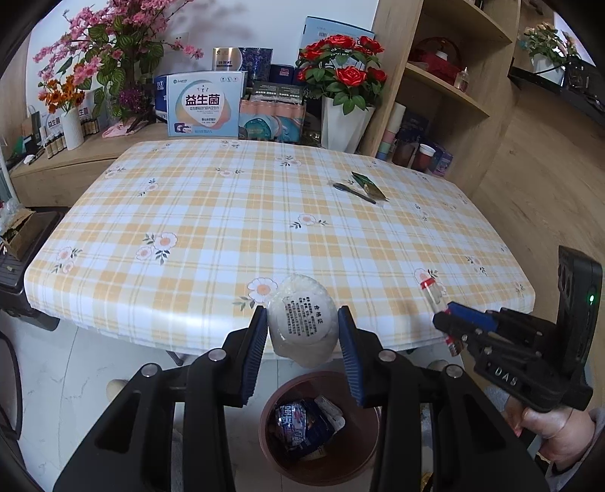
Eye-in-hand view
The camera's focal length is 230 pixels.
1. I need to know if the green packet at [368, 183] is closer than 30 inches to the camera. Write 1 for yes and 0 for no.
1
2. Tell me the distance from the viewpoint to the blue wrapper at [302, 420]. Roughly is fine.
About 19 inches.
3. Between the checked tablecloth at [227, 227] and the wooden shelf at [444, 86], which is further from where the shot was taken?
The wooden shelf.
